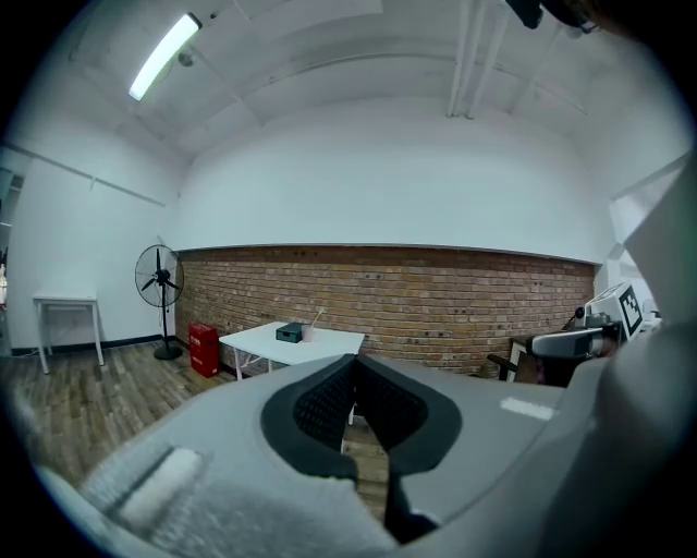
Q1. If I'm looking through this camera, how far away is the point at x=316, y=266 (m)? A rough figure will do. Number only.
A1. 1.3

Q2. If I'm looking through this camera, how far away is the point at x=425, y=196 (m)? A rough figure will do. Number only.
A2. 1.0

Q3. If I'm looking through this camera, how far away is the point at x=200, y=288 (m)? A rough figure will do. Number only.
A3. 1.7

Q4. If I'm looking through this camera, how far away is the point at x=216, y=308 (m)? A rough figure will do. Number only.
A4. 1.6

